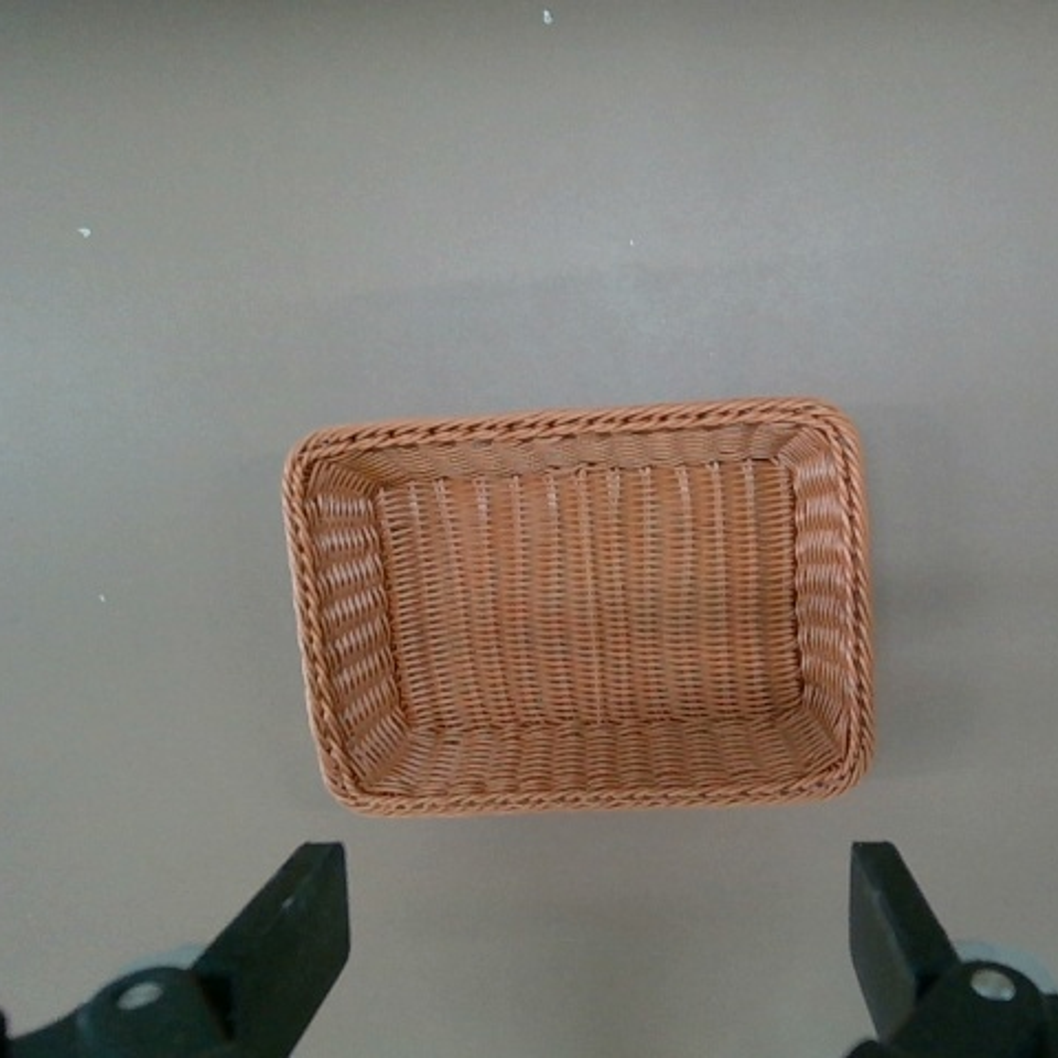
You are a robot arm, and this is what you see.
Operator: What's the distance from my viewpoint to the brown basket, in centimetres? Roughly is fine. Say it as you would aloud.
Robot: Fifty-seven centimetres.
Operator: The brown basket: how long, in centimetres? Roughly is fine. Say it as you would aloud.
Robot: Thirty-four centimetres.
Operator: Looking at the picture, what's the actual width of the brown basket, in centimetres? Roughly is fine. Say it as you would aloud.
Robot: Twenty-four centimetres.
